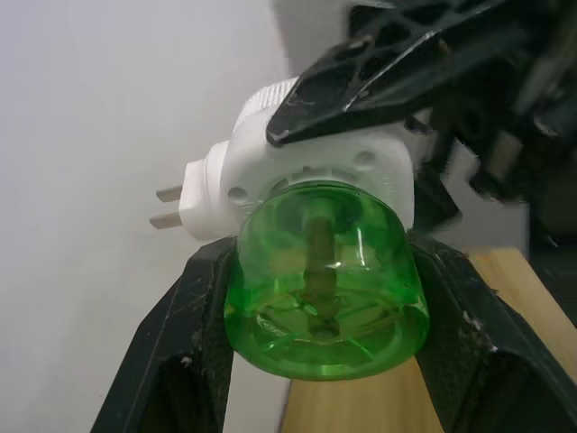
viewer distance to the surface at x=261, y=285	7.1 centimetres
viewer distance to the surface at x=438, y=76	8.1 centimetres
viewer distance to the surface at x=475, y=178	12.9 centimetres
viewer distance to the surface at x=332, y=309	7.2 centimetres
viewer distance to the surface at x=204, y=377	6.0 centimetres
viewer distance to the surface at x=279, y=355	7.8 centimetres
